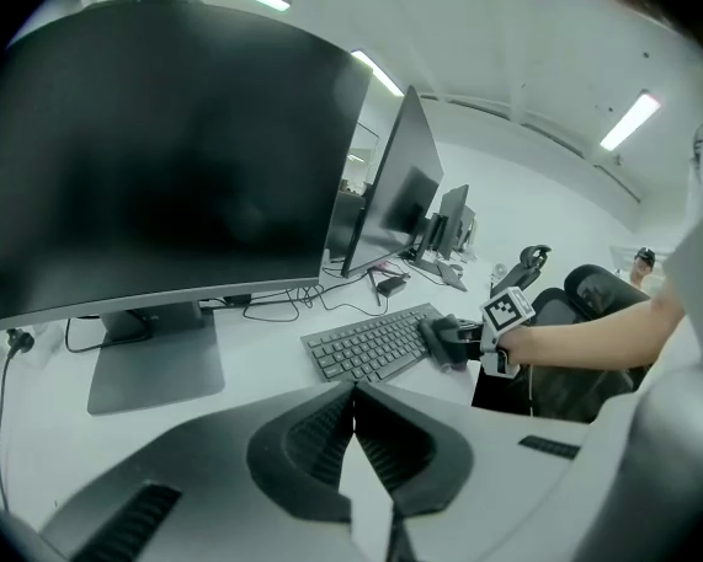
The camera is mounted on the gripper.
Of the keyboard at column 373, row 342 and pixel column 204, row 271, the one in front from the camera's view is pixel column 204, row 271.
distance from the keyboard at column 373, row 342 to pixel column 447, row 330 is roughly 17 cm
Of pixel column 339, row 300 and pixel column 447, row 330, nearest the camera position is pixel column 447, row 330.
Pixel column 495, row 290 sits 101 cm from the camera.
